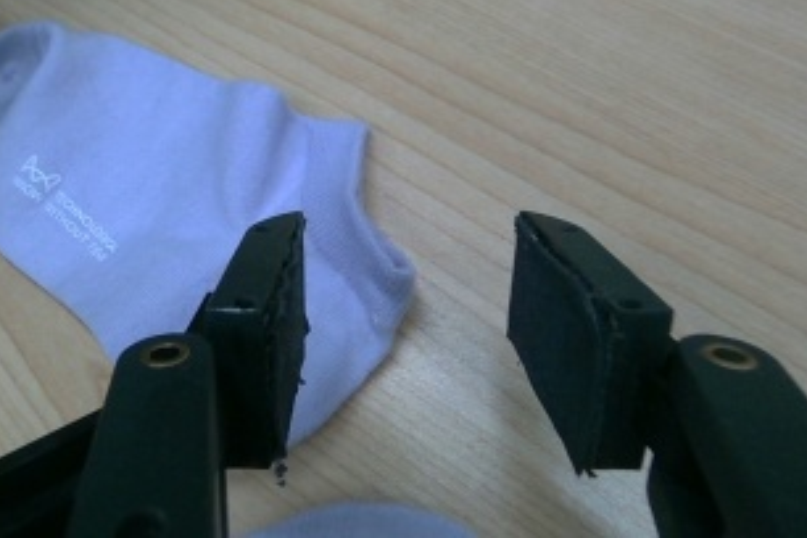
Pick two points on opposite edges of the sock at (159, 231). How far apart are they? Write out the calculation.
Actual size ≈ 8.6 cm
Endpoints: (104, 350), (229, 83)
Size in the image = √((229 − 104)² + (350 − 83)²) = 295 px
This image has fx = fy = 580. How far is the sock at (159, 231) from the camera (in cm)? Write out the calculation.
Distance = focal length × actual size / size in the image = 580 × 8.6 / 295 = 16.9 cm
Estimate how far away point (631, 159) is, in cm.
15.1
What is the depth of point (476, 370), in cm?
13.1
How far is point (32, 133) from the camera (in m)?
0.181
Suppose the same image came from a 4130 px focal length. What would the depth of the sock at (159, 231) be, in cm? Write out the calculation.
Distance = focal length × actual size / size in the image = 4130 × 8.6 / 295 = 120.4 cm
